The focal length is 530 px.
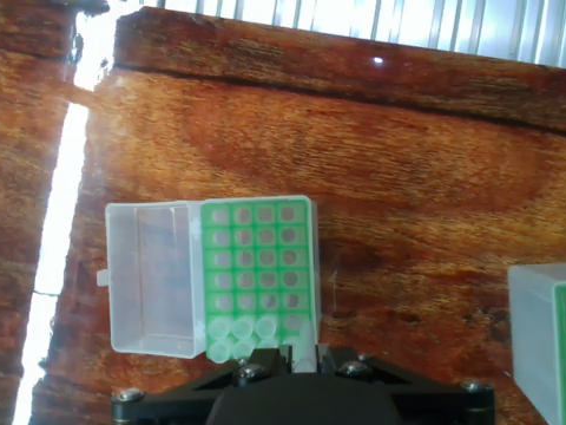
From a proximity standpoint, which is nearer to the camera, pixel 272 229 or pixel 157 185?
pixel 272 229

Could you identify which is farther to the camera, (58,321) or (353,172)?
(58,321)

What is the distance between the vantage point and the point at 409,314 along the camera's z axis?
1.760 feet

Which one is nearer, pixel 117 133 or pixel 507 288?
pixel 507 288

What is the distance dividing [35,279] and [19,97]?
0.621 feet

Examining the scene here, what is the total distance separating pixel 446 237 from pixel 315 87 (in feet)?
0.66

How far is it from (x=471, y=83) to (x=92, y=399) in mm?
506

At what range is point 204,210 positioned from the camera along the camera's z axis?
41.7 centimetres

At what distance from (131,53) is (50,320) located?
0.29 metres

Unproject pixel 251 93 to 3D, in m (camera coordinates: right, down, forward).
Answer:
(-0.032, -0.121, 0.546)

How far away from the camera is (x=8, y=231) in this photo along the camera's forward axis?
1.884 ft

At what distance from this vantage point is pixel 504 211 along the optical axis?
1.719 feet

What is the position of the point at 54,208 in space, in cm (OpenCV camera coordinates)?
(-23.6, -0.4, 56.9)

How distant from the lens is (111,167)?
562mm

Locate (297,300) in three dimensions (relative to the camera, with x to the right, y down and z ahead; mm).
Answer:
(11, 67, 408)

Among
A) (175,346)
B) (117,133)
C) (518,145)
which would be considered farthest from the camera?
(117,133)

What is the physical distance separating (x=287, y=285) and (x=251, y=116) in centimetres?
20.9

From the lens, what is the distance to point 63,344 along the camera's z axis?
57.2 centimetres

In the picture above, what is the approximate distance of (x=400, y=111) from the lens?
0.53 m

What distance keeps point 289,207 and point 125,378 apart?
0.29 metres

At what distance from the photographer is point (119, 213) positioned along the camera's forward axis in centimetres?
47.5

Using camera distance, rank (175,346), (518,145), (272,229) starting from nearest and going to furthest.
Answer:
(272,229) < (175,346) < (518,145)

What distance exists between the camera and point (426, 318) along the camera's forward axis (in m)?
0.54
